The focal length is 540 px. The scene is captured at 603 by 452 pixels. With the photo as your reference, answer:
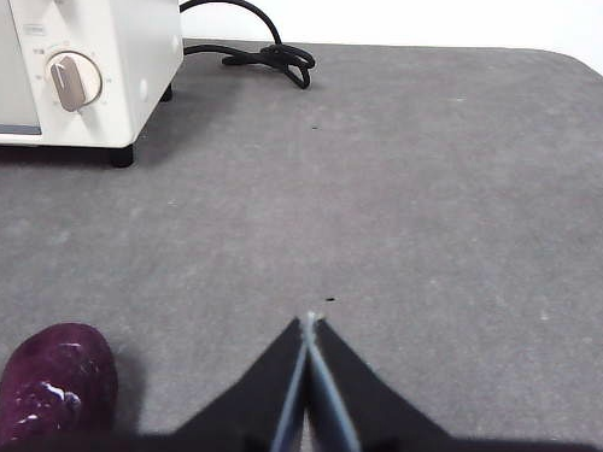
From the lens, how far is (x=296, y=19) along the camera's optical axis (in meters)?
0.76

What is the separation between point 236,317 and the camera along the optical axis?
30.7cm

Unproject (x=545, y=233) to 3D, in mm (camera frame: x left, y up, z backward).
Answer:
(-177, -5, -391)

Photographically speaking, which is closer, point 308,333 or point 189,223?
point 308,333

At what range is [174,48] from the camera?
541mm

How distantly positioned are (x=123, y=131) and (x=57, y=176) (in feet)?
0.22

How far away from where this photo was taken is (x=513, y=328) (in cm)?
31.0

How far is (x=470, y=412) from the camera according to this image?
0.26 metres

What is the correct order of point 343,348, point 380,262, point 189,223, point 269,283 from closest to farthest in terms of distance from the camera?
point 343,348 → point 269,283 → point 380,262 → point 189,223

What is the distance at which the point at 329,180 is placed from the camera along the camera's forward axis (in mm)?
444

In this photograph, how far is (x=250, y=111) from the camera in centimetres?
55.7

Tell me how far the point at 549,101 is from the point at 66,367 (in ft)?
1.91

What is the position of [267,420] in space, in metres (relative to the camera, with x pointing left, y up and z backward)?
(0.005, -0.030, -0.083)

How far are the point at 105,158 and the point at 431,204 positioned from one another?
26.7 centimetres

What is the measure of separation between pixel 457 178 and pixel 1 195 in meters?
0.35

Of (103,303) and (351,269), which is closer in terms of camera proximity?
(103,303)

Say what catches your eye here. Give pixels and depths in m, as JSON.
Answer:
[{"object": "dark purple oblong vegetable", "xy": [51, 383], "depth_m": 0.210}, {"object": "oven", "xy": [51, 36], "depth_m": 0.362}]

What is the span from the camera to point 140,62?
42.6 cm
